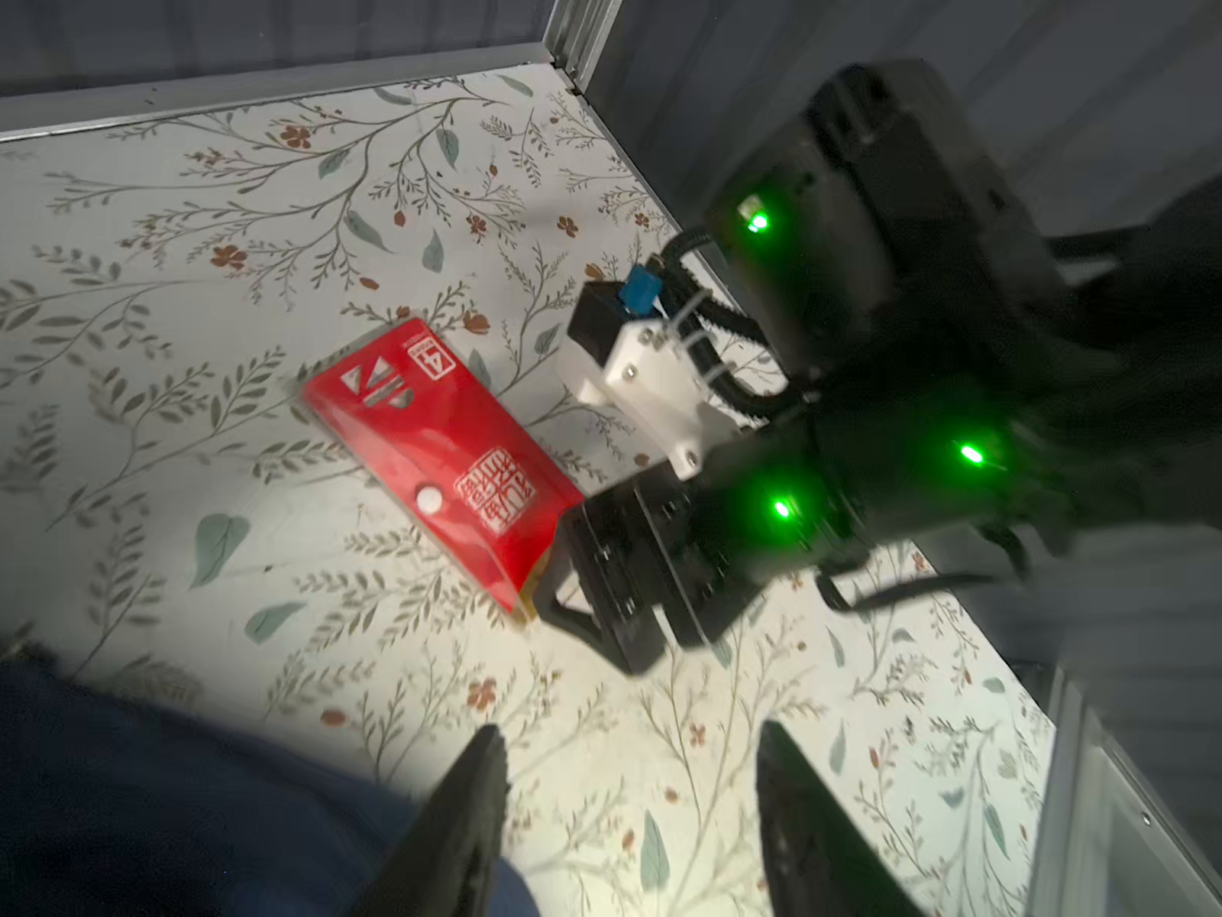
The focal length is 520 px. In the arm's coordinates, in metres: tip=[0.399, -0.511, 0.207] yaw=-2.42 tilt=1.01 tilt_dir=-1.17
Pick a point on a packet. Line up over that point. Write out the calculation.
Packet: pixel (448, 461)
Going straight down, the gripper lands at: (443, 745)
Error right in the picture ≈ -0.019 m
Error up in the picture ≈ 0.127 m
Picture right, in the arm's axes = (cos(yaw), sin(yaw)) = (cos(-2.42), sin(-2.42)) = (-0.751, -0.661)
Picture up, in the arm's axes = (-sin(yaw), cos(yaw)) = (0.661, -0.751)
Move = error right × picture right + error up × picture up = -0.019 × (-0.751, -0.661) + 0.127 × (0.661, -0.751) = (0.098, -0.083) m
New position = tip + move = (0.399, -0.511) + (0.098, -0.083) = (0.497, -0.594) m
Length of the move = √(0.098² + (-0.083)²) = 0.128 m
Lined up before the move (within 0.02 m)? 0.128 ≥ 0.02, so no
